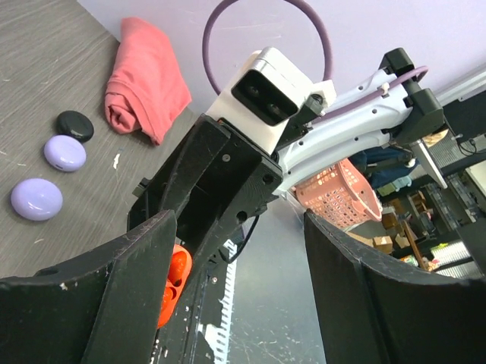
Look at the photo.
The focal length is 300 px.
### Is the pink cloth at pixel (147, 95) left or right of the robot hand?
Left.

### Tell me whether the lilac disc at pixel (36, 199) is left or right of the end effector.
Left.

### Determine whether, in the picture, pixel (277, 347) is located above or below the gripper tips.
Below.

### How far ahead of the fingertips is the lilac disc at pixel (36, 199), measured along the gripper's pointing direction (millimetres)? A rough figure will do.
~107mm.

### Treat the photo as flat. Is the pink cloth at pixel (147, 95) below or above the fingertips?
Above.

